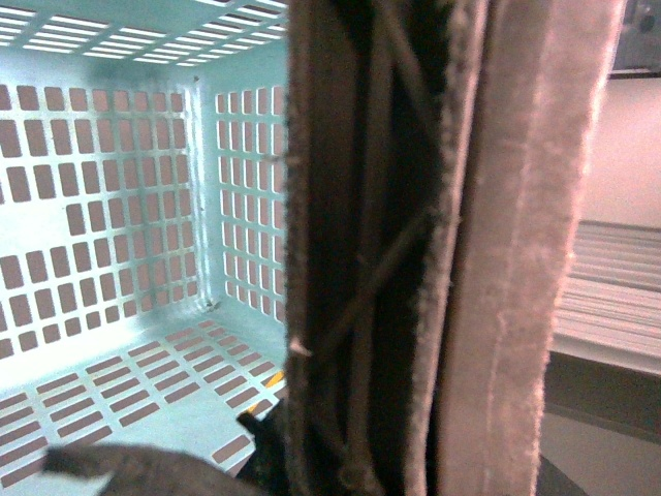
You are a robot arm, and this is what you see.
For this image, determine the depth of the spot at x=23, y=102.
0.242 metres
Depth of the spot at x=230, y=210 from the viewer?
0.338 metres
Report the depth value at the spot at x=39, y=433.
0.249 metres
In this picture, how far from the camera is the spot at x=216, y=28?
0.223 metres
